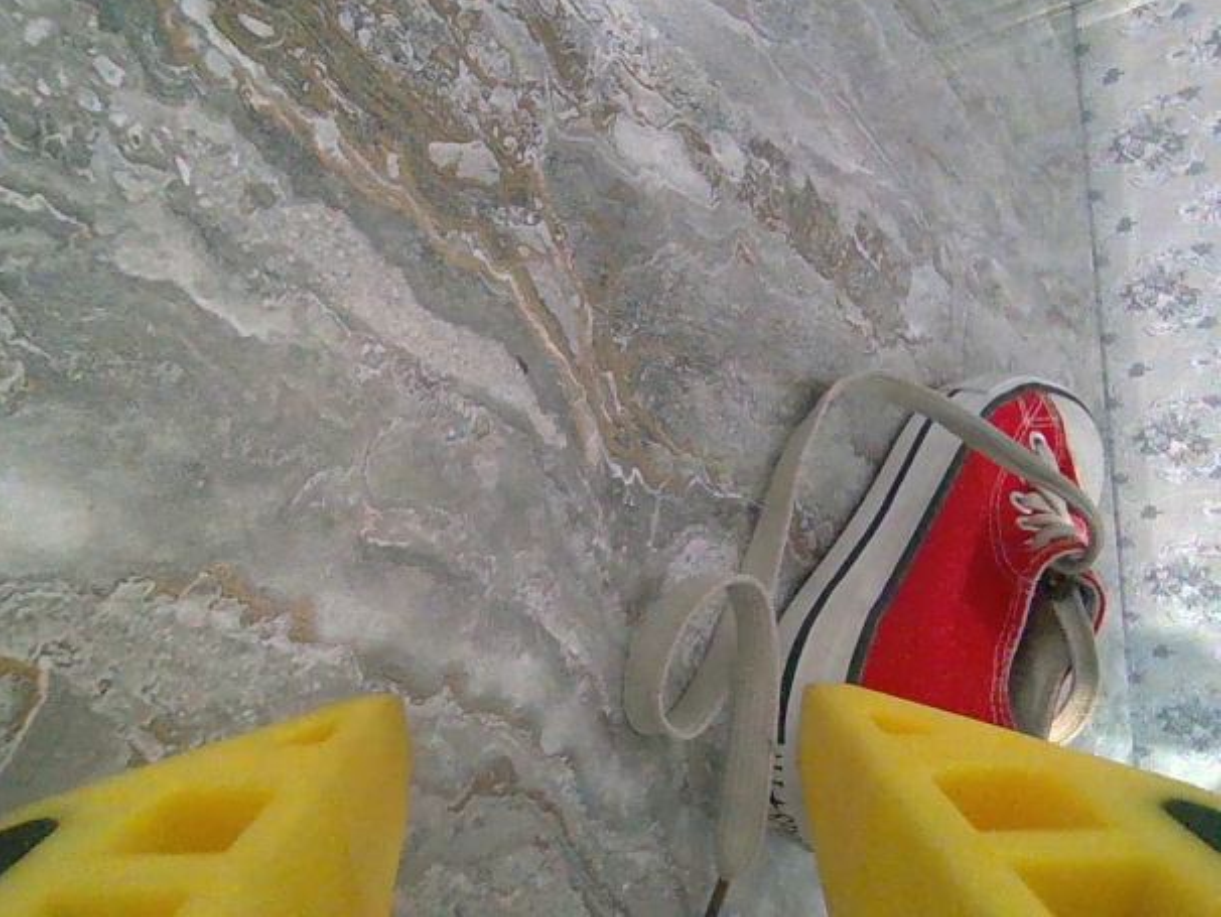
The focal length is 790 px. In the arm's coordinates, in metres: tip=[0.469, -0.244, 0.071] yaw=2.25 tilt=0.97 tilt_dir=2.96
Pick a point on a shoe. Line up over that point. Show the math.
Shoe: at (954, 599)
Where the gripper would land: (366, 678)
Offset right in the picture ≈ 0.162 m
Offset up in the picture ≈ 0.004 m
Picture right, in the arm's axes = (cos(yaw), sin(yaw)) = (cos(2.25), sin(2.25)) = (-0.628, 0.778)
Picture up, in the arm's axes = (-sin(yaw), cos(yaw)) = (-0.778, -0.628)
Move = offset right · picture right + offset up · picture up = 0.162 · (-0.628, 0.778) + 0.004 · (-0.778, -0.628) = (-0.105, 0.124) m
New position = tip + move = (0.469, -0.244) + (-0.105, 0.124) = (0.364, -0.120) m
Length of the move = √((-0.105)² + 0.124²) = 0.162 m
Lined up before the move (within 0.02 m)? 0.162 ≥ 0.02, so no
